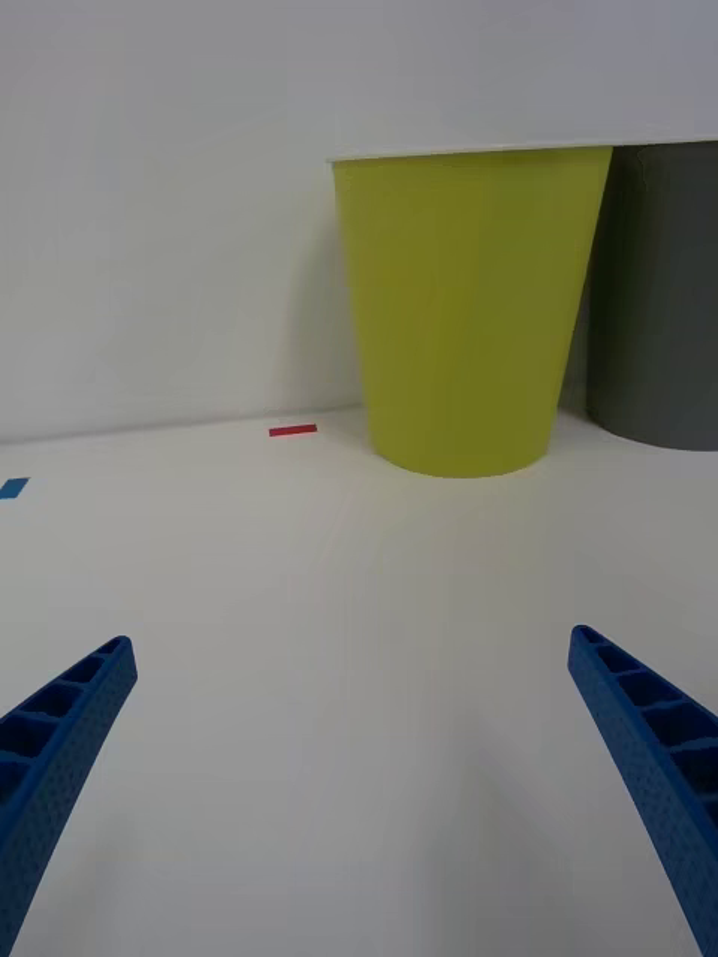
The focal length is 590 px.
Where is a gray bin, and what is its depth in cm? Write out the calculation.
Location: (654, 280)
Opposite edges: (652, 147), (652, 443)
Span in the image = 443 − 147 = 296 px
True span ≈ 22.7 cm
Distance from the camera = focal length × true span / span in the image = 590 × 22.7 / 296 = 45.2 cm
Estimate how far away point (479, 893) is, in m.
0.194
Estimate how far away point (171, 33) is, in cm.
44.5
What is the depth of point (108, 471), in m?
0.520
